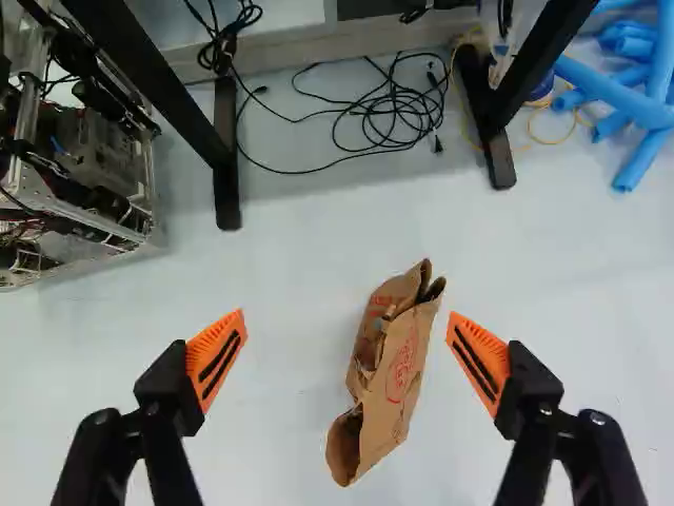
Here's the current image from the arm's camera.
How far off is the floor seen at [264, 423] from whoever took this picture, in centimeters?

68.5

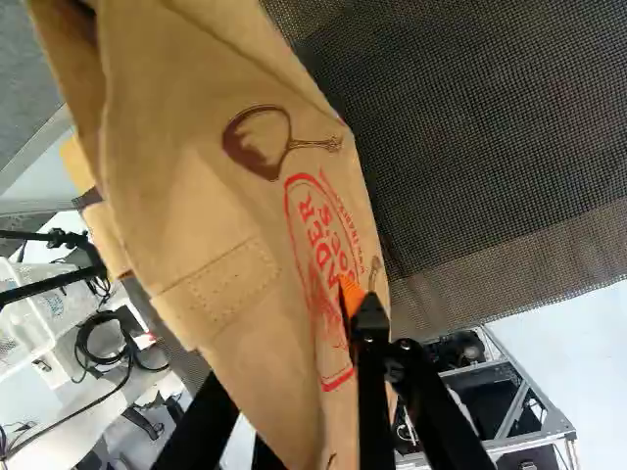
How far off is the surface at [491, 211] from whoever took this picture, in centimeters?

34.2

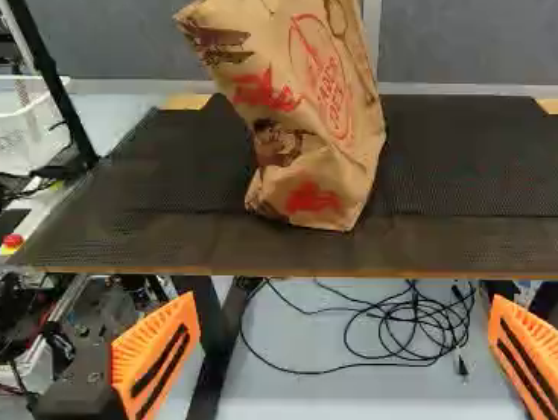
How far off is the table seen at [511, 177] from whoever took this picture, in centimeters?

60.9

